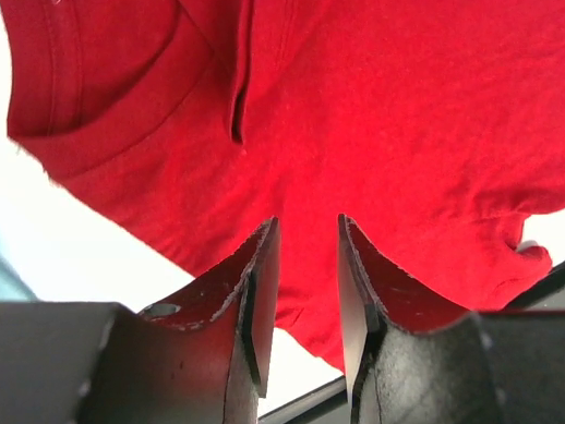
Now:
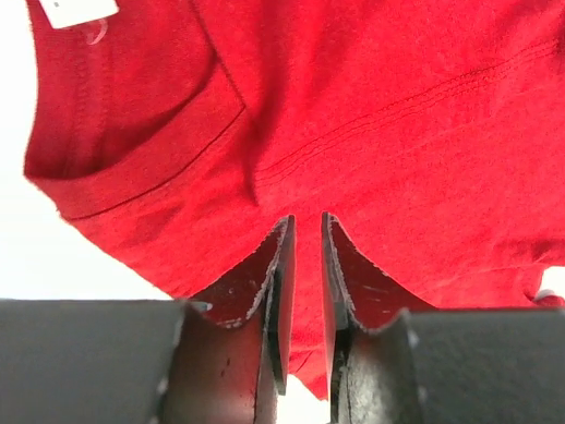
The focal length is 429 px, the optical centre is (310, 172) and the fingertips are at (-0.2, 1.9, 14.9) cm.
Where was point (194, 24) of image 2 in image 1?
out of view
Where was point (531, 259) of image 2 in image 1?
[510, 209]
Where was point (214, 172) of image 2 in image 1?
[192, 124]
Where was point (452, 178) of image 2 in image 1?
[426, 129]
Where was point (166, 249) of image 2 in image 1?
[154, 205]
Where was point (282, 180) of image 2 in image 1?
[261, 130]
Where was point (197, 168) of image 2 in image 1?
[176, 120]
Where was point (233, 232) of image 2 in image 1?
[219, 186]
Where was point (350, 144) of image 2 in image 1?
[324, 94]
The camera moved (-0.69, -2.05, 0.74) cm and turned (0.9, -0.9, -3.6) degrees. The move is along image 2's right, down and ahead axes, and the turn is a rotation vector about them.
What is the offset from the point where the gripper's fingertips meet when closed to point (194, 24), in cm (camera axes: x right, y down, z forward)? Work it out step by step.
Same point in image 1: out of view, so can't triangulate
Depth ≈ 16.0 cm
Right of the camera = (x - centre x) * depth / focal length = (194 - 310) * 16.0 / 429 = -4.3 cm
Down from the camera = (y - centre y) * depth / focal length = (24 - 172) * 16.0 / 429 = -5.5 cm
Offset = (right, down, depth) - fingertips = (-4.3, -5.5, 16.0) - (-0.2, 1.9, 14.9) = (-4.1, -7.4, 1.1) cm
If I closed now, would that point be between the fingertips? no
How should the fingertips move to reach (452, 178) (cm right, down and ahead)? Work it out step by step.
Same point in image 1: (426, 129)
Lens distortion: small
Corrected for the turn = (426, 129) rotated by (-0.9, 0.9, 3.6) degrees = (435, 143)
Shift in y = 143 - 178 = -35 px
Pixels from centre = 143 - 172 = -29 px
Depth = (focal length * move down - pixels from centre * move ahead) / shift = (429 * (-2.05) - (-29) * 0.74) / (-35) = (-879.45 - (-21.46)) / (-35) = -857.99 / (-35) = 24.5 cm
Right of the camera = (x - centre x) * depth / focal length = (452 - 310) * 24.5 / 429 = 8.1 cm
Down from the camera = (y - centre y) * depth / focal length = (178 - 172) * 24.5 / 429 = 0.3 cm
Offset = (right, down, depth) - fingertips = (8.1, 0.3, 24.5) - (-0.2, 1.9, 14.9) = (8.3, -1.6, 9.6) cm
If I closed now, would that point be between the fingertips? no
